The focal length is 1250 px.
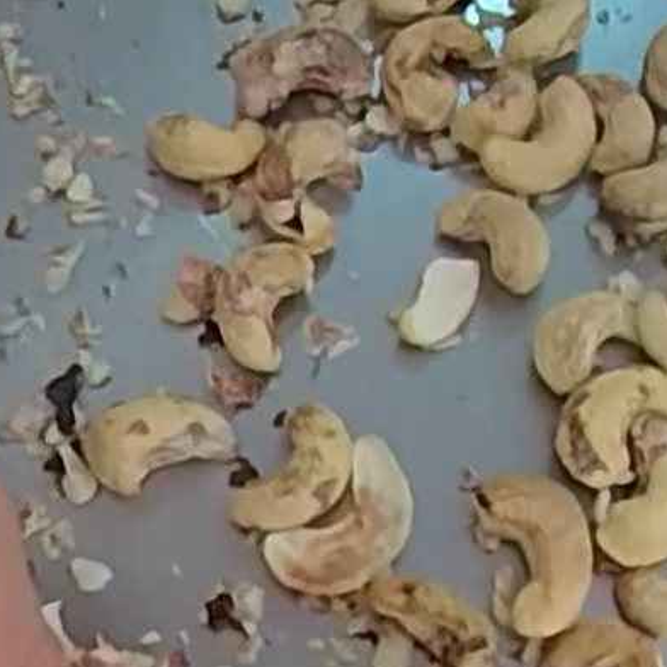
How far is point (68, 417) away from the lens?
0.746 feet

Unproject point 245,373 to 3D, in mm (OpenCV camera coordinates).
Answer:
(-16, 7, 229)

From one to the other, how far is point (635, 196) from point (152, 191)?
0.304 ft

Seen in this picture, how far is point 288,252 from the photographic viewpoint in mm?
230

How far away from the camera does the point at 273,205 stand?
0.772 feet

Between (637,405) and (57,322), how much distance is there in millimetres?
107

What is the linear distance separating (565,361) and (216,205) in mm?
76

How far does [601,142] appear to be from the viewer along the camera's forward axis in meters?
0.241

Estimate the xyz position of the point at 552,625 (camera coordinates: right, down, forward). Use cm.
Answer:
(3.6, 4.8, 20.3)

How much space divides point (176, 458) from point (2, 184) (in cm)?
6.7

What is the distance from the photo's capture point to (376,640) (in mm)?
211

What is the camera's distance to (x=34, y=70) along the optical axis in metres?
0.257

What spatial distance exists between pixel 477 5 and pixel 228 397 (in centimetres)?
10.0

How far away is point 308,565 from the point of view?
21.3 cm

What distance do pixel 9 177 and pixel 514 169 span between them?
0.318ft

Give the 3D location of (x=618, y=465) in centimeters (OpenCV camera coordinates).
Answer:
(4.9, 2.3, 21.2)

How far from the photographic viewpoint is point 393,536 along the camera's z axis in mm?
215

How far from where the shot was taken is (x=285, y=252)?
0.755ft
